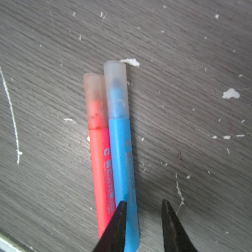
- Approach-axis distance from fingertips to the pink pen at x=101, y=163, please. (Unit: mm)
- 16 millimeters
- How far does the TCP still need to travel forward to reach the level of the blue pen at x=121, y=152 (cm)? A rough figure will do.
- 2 centimeters
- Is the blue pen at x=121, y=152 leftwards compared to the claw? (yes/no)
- yes
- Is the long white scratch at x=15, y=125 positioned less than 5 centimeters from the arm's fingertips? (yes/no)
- no
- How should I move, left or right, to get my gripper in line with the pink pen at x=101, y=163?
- left
